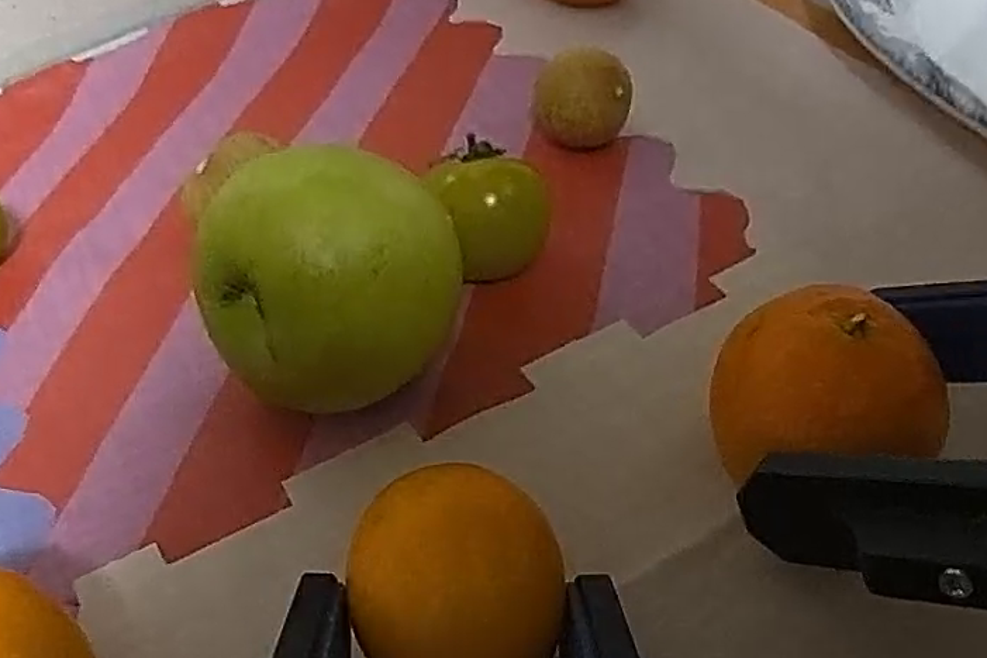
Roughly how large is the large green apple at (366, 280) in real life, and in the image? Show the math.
Actual span ≈ 4.8 cm
Edges: (193, 280), (461, 280)
Apparent span = 461 - 193 = 268 px
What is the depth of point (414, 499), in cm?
11.7
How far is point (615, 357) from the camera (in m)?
0.174
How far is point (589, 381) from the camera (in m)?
0.170
